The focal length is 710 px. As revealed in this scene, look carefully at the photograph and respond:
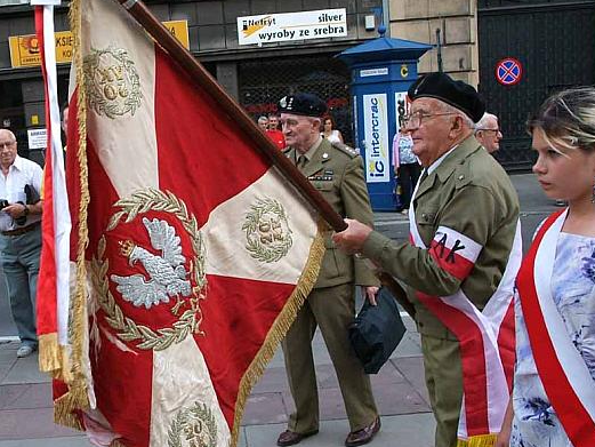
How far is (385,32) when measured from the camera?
1583 cm

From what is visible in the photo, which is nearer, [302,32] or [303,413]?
[303,413]

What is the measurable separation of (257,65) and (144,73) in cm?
1556

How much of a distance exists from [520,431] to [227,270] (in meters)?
1.12

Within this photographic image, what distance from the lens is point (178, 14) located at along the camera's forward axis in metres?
17.1

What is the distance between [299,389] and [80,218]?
2.47 metres

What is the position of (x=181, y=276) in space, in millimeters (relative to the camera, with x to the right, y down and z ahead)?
(-391, 176, 2391)

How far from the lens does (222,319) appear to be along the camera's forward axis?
102 inches

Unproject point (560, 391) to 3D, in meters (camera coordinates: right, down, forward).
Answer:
(0.74, 0.47, 2.01)

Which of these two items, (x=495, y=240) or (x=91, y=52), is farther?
(x=495, y=240)

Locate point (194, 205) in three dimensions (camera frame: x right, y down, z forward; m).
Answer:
(-0.36, -0.06, 2.48)

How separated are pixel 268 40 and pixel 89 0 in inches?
601

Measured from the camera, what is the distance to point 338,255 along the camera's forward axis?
13.6ft

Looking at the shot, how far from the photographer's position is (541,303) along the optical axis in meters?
2.03

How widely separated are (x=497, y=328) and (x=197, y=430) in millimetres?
1276

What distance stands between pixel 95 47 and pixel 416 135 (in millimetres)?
1377

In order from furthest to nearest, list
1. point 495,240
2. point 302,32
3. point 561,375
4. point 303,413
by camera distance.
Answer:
point 302,32 > point 303,413 > point 495,240 > point 561,375

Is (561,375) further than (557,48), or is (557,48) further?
(557,48)

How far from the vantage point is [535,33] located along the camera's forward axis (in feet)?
56.4

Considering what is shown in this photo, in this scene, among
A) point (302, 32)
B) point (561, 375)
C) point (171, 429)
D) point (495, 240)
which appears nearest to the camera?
point (561, 375)

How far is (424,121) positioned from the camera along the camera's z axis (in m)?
2.95

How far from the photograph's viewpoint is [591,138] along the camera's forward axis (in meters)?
1.95

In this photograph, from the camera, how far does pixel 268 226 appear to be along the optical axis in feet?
8.79
